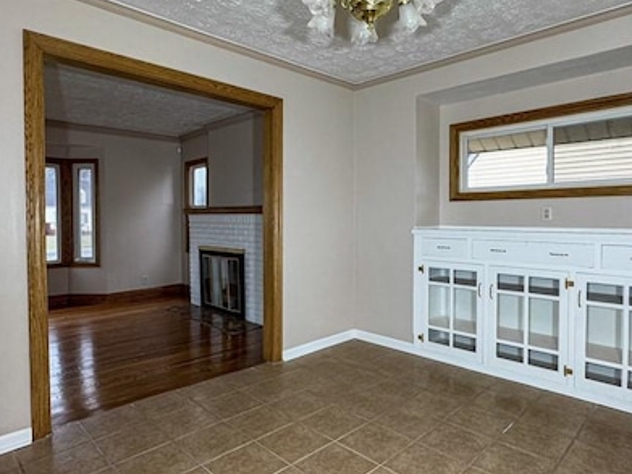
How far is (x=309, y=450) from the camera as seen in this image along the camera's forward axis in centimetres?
232

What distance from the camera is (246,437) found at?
8.13 feet

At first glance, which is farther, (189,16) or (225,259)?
(225,259)

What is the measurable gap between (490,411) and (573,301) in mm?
979

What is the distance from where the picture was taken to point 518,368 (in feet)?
10.5

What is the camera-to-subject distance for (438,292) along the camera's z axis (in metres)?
3.79

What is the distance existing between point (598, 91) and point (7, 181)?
158 inches

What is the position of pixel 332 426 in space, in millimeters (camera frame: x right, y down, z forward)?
(105, 1157, 2583)

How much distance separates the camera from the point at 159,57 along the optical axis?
9.54 ft

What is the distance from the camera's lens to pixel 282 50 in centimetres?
336

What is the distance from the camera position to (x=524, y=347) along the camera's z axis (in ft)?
10.3

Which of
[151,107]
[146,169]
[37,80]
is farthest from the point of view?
[146,169]

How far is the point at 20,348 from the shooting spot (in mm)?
2420

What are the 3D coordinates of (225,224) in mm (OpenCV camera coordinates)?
(-1237, -186, 5806)

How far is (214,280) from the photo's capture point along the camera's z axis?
603cm

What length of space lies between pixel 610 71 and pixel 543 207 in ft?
3.65

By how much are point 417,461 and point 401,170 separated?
2.54 m

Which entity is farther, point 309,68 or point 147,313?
point 147,313

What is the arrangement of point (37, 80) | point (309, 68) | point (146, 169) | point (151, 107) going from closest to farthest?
point (37, 80), point (309, 68), point (151, 107), point (146, 169)

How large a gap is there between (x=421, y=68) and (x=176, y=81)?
6.86ft

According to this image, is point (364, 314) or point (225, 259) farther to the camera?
point (225, 259)

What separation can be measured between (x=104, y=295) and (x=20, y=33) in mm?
5094

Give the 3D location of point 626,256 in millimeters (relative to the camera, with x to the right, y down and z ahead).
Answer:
(2039, 124, 2666)
